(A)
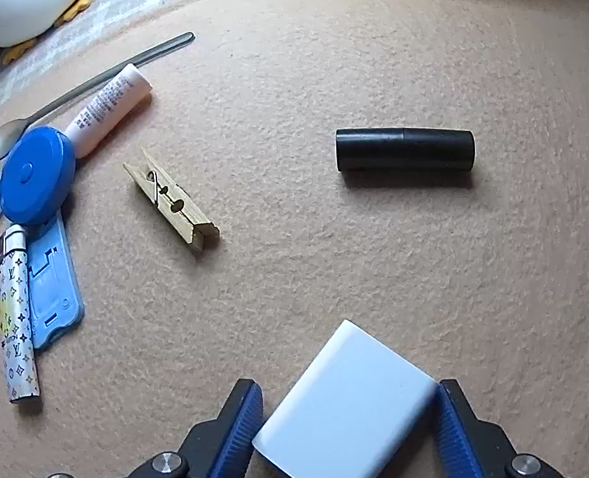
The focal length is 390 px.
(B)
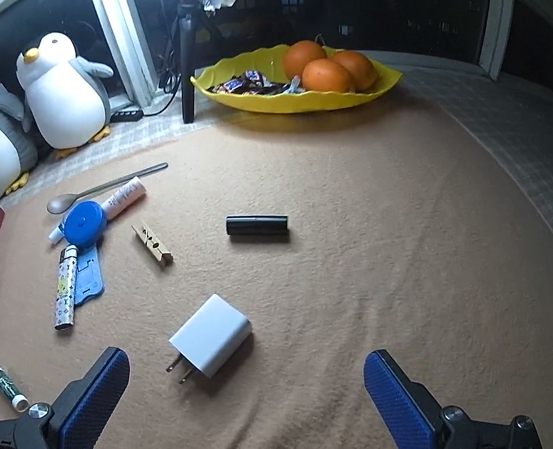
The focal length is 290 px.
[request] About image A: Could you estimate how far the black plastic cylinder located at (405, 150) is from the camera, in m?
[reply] 0.137 m
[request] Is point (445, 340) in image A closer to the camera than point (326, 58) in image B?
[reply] yes
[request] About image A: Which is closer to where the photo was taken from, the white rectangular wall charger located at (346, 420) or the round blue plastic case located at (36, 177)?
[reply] the white rectangular wall charger
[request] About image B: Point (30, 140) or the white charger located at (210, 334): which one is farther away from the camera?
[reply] point (30, 140)
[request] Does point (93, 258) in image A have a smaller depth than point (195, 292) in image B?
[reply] yes
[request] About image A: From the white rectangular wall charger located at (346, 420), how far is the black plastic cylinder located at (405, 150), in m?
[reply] 0.095 m
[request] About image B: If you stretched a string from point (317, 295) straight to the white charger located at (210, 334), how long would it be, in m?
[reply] 0.086 m
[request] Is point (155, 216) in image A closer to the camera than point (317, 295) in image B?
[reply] yes
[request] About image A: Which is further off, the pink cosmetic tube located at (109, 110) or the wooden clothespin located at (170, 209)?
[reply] the pink cosmetic tube
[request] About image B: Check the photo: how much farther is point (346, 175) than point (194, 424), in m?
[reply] 0.143 m
